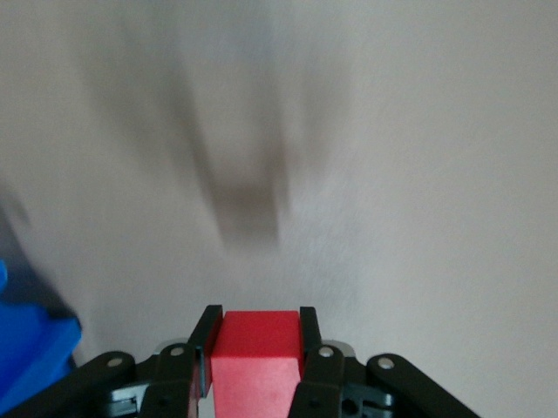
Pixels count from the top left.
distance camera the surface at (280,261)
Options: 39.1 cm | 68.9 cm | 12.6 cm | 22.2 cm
22.2 cm
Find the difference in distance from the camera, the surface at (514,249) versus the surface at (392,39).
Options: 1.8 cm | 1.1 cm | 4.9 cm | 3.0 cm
4.9 cm
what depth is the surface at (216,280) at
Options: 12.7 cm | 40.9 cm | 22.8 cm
22.8 cm
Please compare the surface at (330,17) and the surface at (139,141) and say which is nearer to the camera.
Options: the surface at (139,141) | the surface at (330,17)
the surface at (330,17)
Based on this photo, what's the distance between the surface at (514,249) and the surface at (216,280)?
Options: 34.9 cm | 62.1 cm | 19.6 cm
19.6 cm
